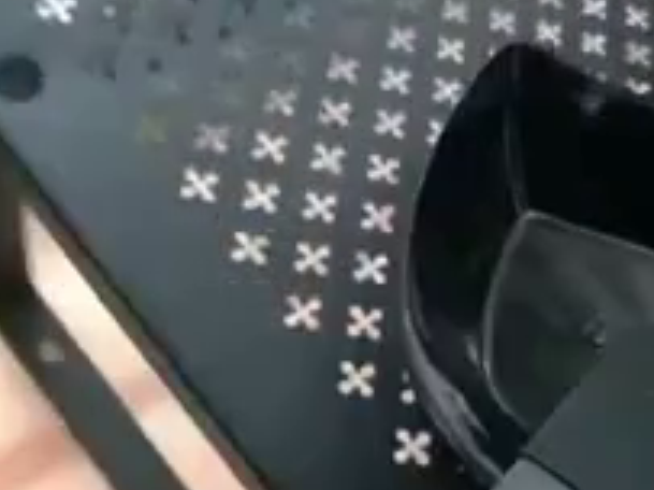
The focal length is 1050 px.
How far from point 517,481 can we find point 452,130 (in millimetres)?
130

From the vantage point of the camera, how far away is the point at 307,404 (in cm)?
19.7

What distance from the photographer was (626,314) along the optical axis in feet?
0.608

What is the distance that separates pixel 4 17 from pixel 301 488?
11.2cm

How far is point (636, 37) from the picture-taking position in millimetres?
246

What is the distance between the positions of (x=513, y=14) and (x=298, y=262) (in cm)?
8.3

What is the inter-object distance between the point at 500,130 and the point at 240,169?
0.053 meters

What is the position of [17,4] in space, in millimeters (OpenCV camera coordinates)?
(-60, -48, 228)

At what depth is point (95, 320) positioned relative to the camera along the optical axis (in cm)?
34.4

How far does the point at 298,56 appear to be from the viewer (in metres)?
0.230

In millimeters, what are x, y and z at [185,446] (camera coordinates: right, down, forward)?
(-39, 59, 328)

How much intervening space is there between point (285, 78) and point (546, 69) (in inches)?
2.23

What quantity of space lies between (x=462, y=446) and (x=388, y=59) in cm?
9.6

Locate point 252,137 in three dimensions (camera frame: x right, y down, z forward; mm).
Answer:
(-14, -22, 220)

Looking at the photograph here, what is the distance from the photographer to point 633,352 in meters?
0.094

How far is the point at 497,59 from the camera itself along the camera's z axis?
201 millimetres

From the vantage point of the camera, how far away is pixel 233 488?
322 millimetres

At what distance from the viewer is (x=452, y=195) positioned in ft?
0.627
